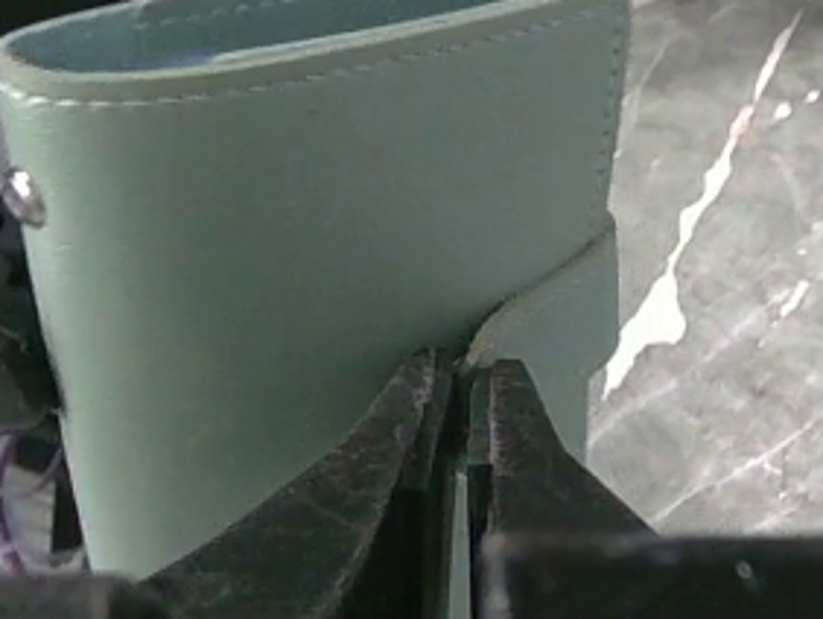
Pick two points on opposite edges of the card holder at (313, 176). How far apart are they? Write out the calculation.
Physical span ≈ 7.3 cm
Edges: (40, 306), (604, 195)
Span in pixels = √((604 - 40)² + (306 - 195)²) = 575 px
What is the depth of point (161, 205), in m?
0.118
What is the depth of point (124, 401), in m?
0.135
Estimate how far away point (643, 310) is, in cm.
31.5
